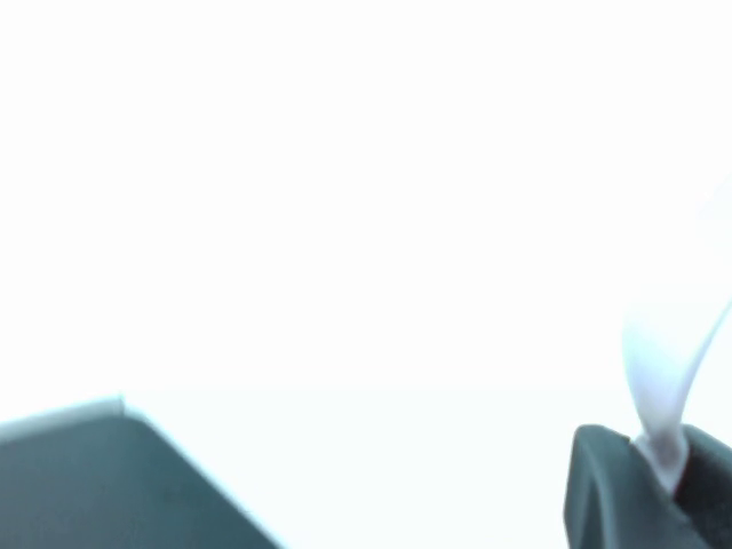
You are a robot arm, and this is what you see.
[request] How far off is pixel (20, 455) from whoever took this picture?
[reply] 0.501 m
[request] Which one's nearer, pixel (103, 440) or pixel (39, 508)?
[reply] pixel (39, 508)
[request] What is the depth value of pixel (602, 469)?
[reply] 0.098 m
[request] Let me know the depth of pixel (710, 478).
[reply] 0.099 m
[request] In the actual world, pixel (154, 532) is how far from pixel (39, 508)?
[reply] 0.078 m
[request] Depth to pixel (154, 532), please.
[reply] 0.456 m
